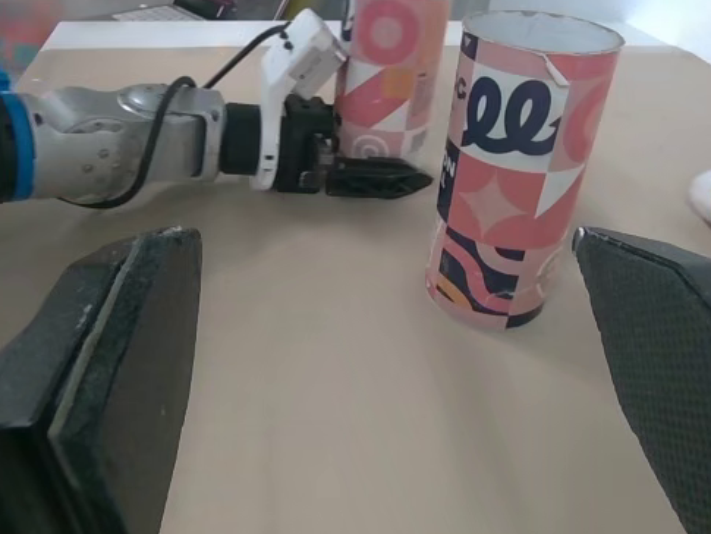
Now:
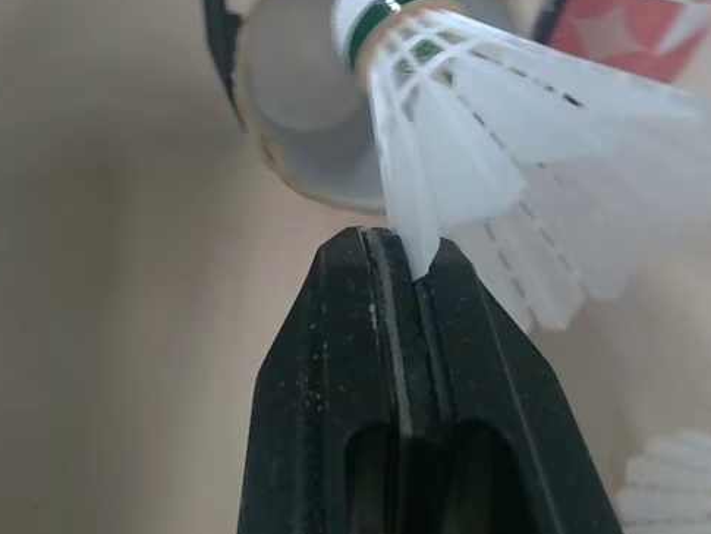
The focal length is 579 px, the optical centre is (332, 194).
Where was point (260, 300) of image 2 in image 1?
[205, 499]
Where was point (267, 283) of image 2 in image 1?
[212, 481]
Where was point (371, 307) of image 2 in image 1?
on the gripper
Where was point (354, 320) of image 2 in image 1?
on the gripper
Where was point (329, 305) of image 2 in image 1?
on the gripper
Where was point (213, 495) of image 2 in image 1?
out of view
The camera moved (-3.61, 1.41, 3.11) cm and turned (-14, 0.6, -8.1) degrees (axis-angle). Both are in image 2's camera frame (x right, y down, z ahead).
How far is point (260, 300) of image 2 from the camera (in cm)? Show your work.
Same point in image 1: (205, 499)
Lens distortion: small
With the camera's turn undone = (205, 499) rotated by (14, -0.6, 8.1) degrees = (181, 318)
Parallax in x = 181 - 260 = -79 px
Pixels from centre = 181 - 332 = -151 px
Depth = (focal length × move right - pixels from centre × move ahead) / parallax = (579 × (-3.61) - (-151) × 3.11) / (-79) = (-2090.19 - (-469.61)) / (-79) = -1620.58 / (-79) = 20.5 cm
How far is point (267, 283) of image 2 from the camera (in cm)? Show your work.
Same point in image 1: (212, 481)
Lens distortion: small
With the camera's turn undone = (212, 481) rotated by (14, -0.6, 8.1) degrees = (189, 304)
Parallax in x = 189 - 267 = -78 px
Pixels from centre = 189 - 332 = -143 px
Depth = (focal length × move right - pixels from centre × move ahead) / parallax = (579 × (-3.61) - (-143) × 3.11) / (-78) = (-2090.19 - (-444.73)) / (-78) = -1645.46 / (-78) = 21.1 cm
